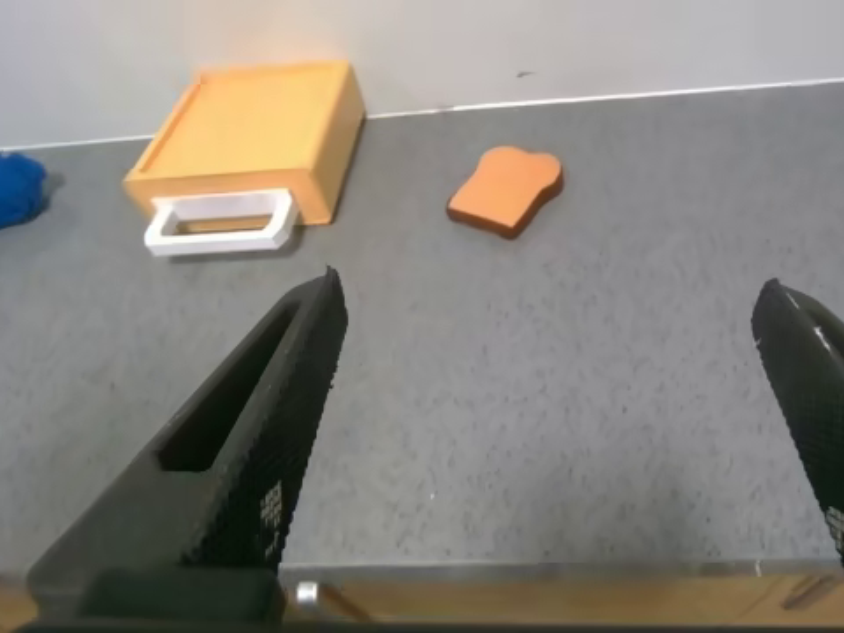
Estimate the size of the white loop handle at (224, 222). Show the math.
Actual size ≈ 15.0 cm
Edge pixels: (149, 228), (296, 217)
Size in pixels = √((296 − 149)² + (228 − 217)²) = 147 px
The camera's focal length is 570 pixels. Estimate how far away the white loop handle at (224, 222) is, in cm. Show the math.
Depth = focal length × actual size / size in pixels = 570 × 15.0 / 147 = 58.2 cm
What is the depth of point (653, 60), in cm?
67.5
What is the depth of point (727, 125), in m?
0.65
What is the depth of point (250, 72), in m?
0.69
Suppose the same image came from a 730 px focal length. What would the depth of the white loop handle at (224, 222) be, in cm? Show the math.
Depth = focal length × actual size / size in pixels = 730 × 15.0 / 147 = 74.5 cm
